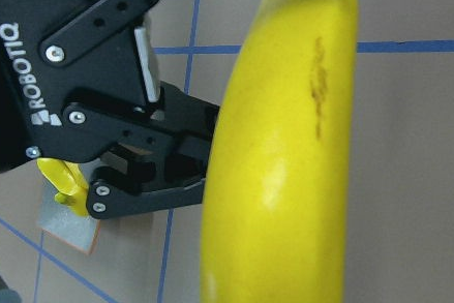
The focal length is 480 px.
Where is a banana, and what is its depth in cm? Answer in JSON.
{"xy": [272, 236], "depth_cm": 12.0}
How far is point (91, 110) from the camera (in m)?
0.185
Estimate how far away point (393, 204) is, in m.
0.435
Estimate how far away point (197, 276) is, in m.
0.625
